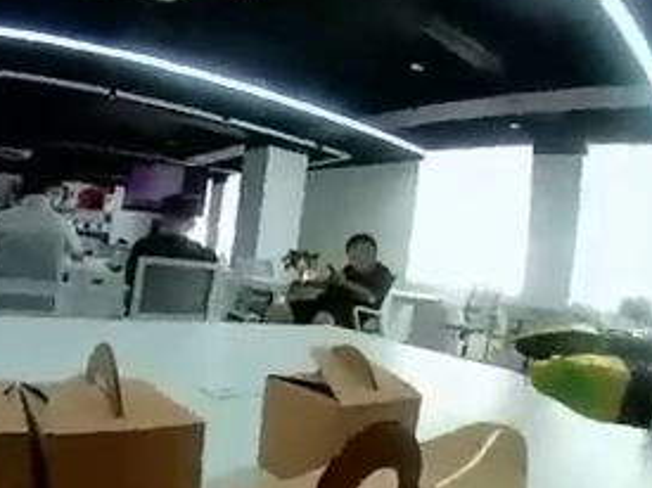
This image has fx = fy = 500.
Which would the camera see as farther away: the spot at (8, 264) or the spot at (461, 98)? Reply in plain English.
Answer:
Of the spot at (8, 264) and the spot at (461, 98), the one with the larger depth is the spot at (461, 98).
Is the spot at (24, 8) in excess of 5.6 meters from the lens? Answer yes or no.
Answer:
No
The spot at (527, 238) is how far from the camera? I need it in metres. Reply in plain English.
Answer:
The image puts the spot at (527, 238) at a depth of 4.61 meters.
